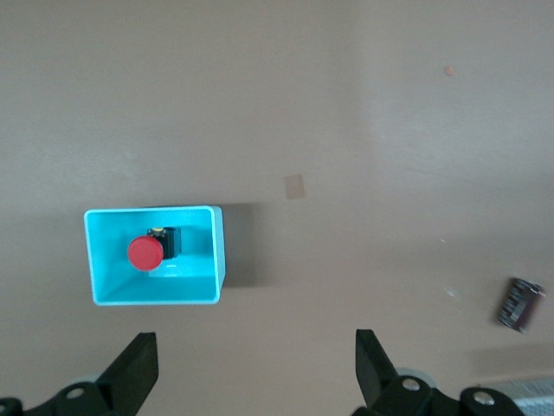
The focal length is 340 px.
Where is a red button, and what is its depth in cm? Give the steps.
Position in the image: (144, 251)
Endpoints: (127, 253), (163, 253)
Size in the image = 163 − 127 = 36 px
True size ≈ 3.7 cm
Distance = focal length × true size / size in the image = 340 × 3.7 / 36 = 34.9 cm
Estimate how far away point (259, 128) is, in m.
0.412
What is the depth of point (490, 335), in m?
0.435
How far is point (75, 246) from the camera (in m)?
0.438
